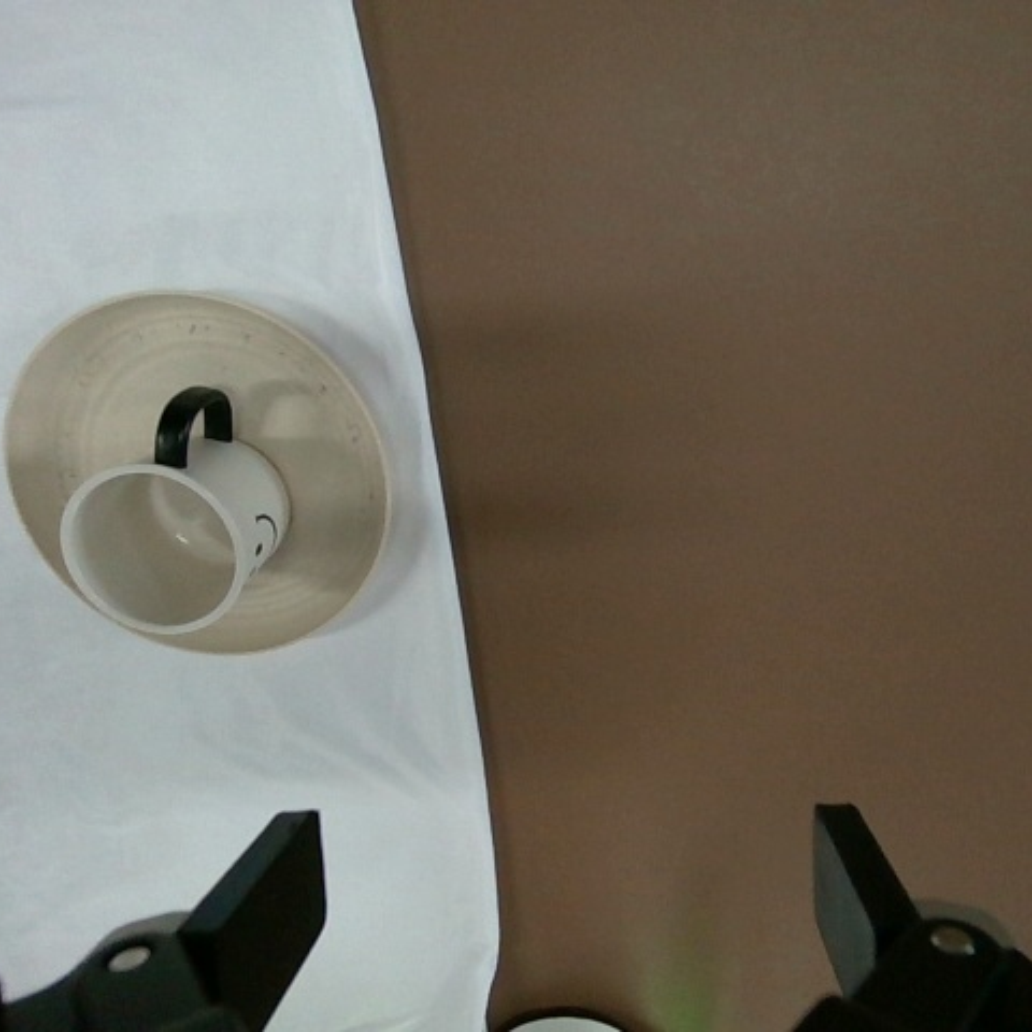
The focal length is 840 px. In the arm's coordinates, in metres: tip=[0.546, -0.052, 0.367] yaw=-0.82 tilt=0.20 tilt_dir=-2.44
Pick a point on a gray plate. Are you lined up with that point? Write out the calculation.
Gray plate: pixel (338, 431)
Spot straight below the gripper: (604, 431)
Offset right in the image ≈ -0.160 m
Offset up in the image ≈ 0.004 m
Image right, in the arm's axes = (cos(yaw), sin(yaw)) = (cos(-0.82), sin(-0.82)) = (0.682, -0.731)
Image up, in the arm's axes = (-sin(yaw), cos(yaw)) = (0.731, 0.682)
Move = offset right × image right + offset up × image up = -0.160 × (0.682, -0.731) + 0.004 × (0.731, 0.682) = (-0.106, 0.120) m
Target = tip + move = (0.546, -0.052) + (-0.106, 0.120) = (0.440, 0.068) m
Length of the move = √((-0.106)² + 0.120²) = 0.160 m
Lined up (within 0.02 m)? 0.160 ≥ 0.02, so no
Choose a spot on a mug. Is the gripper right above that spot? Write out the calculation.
Mug: pixel (158, 547)
Spot straight below the gripper: (604, 431)
Offset right in the image ≈ -0.274 m
Offset up in the image ≈ -0.063 m
Image right, in the arm's axes = (cos(yaw), sin(yaw)) = (cos(-0.82), sin(-0.82)) = (0.682, -0.731)
Image up, in the arm's axes = (-sin(yaw), cos(yaw)) = (0.731, 0.682)
Move = offset right × image right + offset up × image up = -0.274 × (0.682, -0.731) + (-0.063) × (0.731, 0.682) = (-0.233, 0.157) m
Target = tip + move = (0.546, -0.052) + (-0.233, 0.157) = (0.313, 0.105) m
Length of the move = √((-0.233)² + 0.157²) = 0.281 m
Lined up (within 0.02 m)? 0.281 ≥ 0.02, so no
